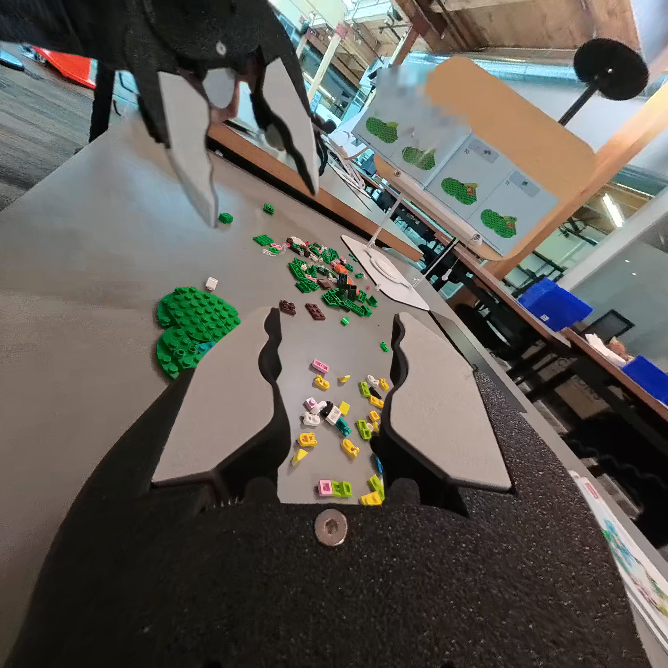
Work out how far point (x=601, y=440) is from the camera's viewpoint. ~1.319 m
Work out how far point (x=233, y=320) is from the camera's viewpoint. ~0.229 m
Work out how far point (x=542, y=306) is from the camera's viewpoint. ~1.826 m
